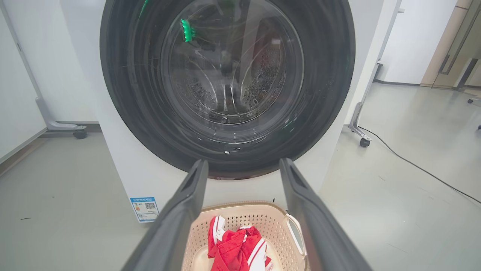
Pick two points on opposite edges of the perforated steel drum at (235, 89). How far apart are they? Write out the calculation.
True size ≈ 45.1 cm
Edge pixels: (108, 89), (347, 89)
Size in the image = 347 - 108 = 239 px
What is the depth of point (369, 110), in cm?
167.4
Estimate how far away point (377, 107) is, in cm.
177.0
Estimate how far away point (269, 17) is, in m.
0.323
